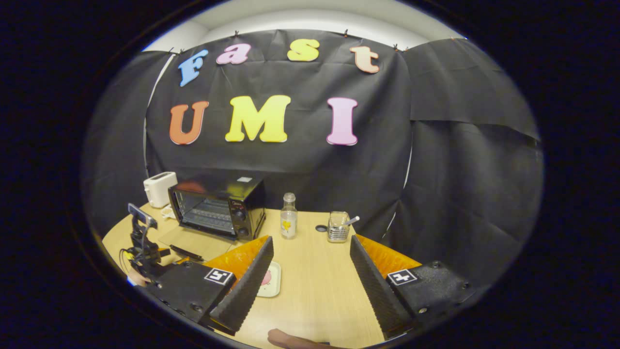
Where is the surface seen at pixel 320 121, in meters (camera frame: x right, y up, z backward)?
(0.051, 0.325, -0.748)

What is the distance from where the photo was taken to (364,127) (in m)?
0.756

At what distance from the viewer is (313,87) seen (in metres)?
0.696

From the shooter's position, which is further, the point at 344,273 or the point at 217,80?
the point at 217,80

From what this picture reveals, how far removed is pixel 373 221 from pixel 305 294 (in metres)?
0.737

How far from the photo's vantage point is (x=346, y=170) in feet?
2.682

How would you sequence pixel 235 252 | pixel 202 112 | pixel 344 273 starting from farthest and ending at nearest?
pixel 202 112, pixel 344 273, pixel 235 252

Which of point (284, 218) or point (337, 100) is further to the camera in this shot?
point (337, 100)

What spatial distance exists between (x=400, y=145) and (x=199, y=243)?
1093 mm

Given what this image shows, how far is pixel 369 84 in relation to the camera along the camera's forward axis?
680 mm

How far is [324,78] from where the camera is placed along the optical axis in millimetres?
679

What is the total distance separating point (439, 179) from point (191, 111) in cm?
135.9

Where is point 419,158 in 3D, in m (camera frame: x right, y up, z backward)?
(0.575, 0.117, -0.677)

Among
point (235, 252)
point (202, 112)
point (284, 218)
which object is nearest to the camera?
point (235, 252)

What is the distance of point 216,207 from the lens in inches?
23.63

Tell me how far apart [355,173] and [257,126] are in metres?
0.587

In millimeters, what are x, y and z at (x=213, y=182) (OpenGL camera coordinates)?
(-417, -21, -573)

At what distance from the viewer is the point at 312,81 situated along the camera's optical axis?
2.251ft

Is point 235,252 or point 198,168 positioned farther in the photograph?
point 198,168

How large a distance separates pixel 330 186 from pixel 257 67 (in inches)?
35.31

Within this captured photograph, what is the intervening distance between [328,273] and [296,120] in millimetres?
755

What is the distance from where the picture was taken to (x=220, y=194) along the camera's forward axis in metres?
0.457

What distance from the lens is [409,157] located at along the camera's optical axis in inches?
30.39
